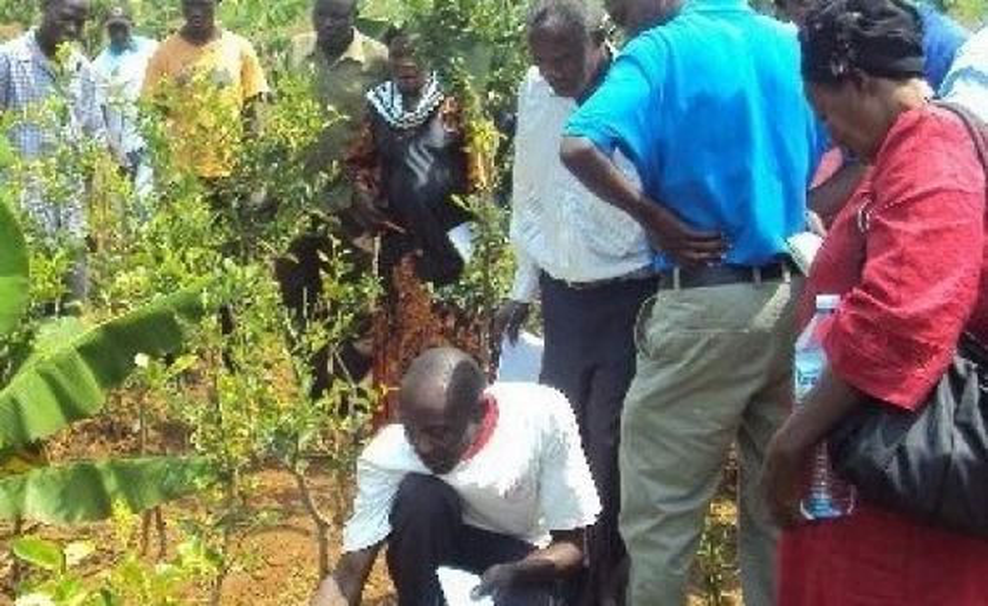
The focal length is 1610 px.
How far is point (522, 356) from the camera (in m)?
4.699
